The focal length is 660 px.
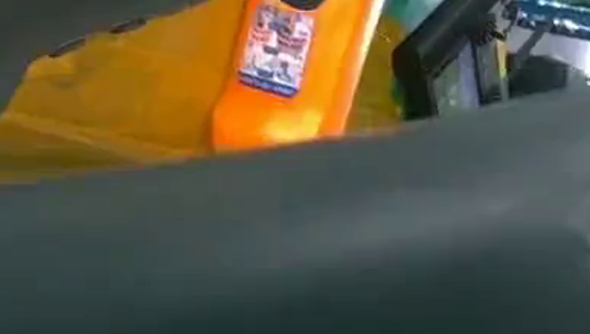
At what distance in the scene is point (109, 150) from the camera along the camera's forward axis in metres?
0.378

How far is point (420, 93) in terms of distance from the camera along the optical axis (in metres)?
0.624

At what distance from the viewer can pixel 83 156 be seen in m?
0.367

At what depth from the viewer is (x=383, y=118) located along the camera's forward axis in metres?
0.640

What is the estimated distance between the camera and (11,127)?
330 mm

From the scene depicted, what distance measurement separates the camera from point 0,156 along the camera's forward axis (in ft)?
1.086
